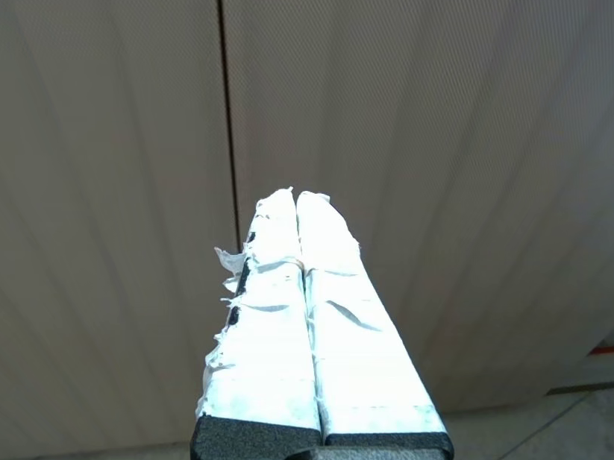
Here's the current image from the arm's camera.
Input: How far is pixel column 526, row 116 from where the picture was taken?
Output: 71.2 cm
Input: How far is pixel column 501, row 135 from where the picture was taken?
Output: 72.9 cm
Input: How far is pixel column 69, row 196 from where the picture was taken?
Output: 66.3 cm
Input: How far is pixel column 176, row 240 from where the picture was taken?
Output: 77.0 cm
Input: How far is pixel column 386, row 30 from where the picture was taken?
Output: 58.0 cm
